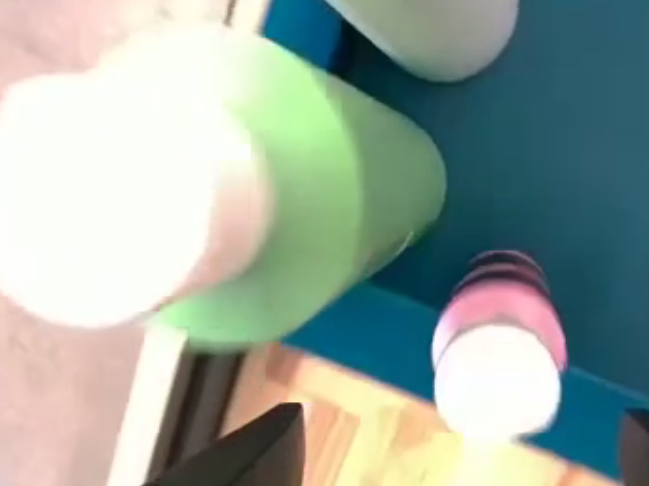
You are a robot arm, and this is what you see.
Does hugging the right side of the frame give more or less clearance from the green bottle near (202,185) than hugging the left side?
More.
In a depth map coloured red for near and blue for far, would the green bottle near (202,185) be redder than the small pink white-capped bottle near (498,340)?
Yes.
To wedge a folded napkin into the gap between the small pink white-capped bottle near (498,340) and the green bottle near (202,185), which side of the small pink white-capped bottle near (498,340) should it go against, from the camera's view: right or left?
Left.
